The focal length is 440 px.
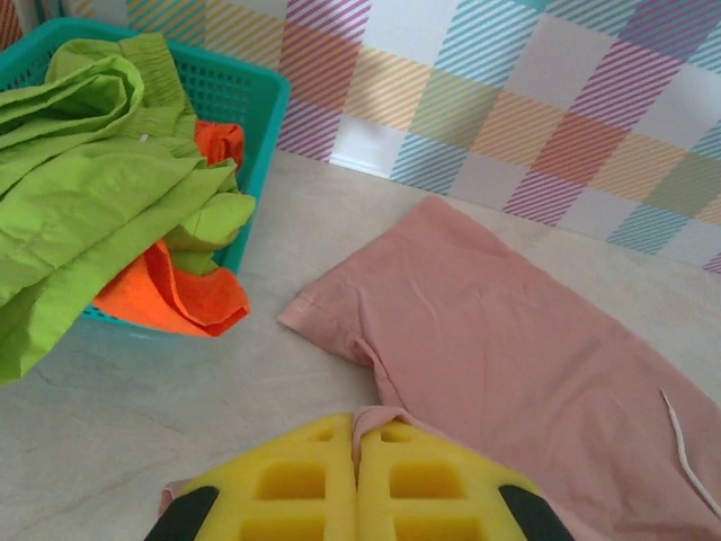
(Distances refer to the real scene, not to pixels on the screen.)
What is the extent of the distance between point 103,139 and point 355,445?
9.36 inches

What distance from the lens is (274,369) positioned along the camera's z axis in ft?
1.293

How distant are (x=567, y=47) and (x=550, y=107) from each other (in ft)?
0.227

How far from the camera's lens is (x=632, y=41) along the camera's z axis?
47.3cm

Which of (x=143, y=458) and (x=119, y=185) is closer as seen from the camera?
(x=119, y=185)

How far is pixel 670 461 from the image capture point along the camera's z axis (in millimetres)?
424

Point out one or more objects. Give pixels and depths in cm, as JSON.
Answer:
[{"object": "orange shorts", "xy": [186, 299], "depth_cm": 26.3}]

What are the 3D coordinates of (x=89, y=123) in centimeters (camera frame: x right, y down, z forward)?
(-14.4, -8.1, 23.9)

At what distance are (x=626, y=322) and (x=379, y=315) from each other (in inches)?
13.42

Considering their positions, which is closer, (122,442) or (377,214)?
(122,442)

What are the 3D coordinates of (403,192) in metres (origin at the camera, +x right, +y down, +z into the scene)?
(0.069, -0.111, 0.618)

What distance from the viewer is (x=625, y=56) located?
48.5 cm

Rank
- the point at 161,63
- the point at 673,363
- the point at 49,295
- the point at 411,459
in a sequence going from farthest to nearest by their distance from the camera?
the point at 673,363, the point at 161,63, the point at 49,295, the point at 411,459

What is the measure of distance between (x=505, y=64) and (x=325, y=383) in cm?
40.5

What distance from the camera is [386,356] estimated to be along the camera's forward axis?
434mm

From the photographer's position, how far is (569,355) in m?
0.489

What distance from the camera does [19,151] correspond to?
21.3 cm

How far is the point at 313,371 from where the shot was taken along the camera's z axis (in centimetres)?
40.3
